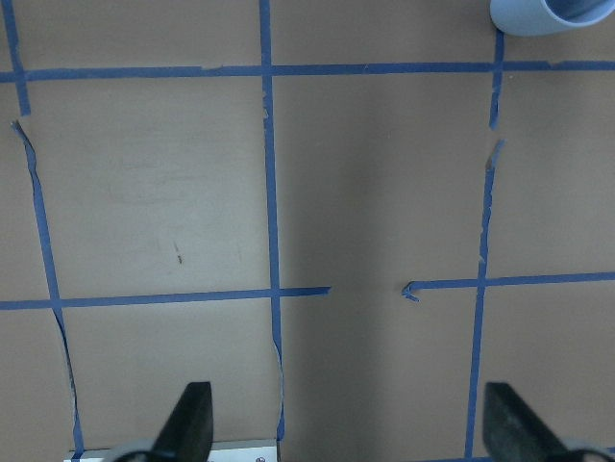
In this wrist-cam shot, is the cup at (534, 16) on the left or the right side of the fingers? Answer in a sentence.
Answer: To bring the tool in line with the cup at (534, 16), nudge it right.
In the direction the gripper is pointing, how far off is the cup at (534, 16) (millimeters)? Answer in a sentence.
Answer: Only counting the approach direction, the cup at (534, 16) is forward of the fingertip plane by 244 millimeters.
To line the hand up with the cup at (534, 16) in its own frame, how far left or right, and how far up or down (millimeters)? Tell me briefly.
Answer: Shift 177 millimeters right and 215 millimeters up.
